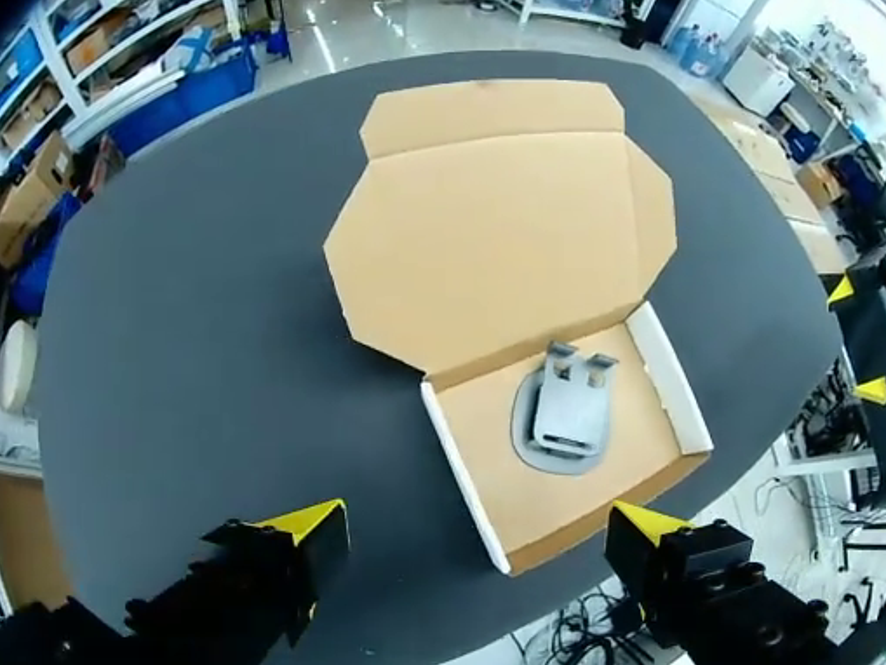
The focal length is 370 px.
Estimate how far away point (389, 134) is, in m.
0.170
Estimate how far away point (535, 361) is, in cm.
29.1
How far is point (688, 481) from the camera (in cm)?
28.7
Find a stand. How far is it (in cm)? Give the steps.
Location: (571, 416)
Edge pixels: (553, 474), (572, 346)
Size in the image = √((572 − 553)² + (474 − 346)²) = 129 px
True size ≈ 9.8 cm
Distance from the camera = focal length × true size ÷ size in the image = 370 × 9.8 ÷ 129 = 28.1 cm
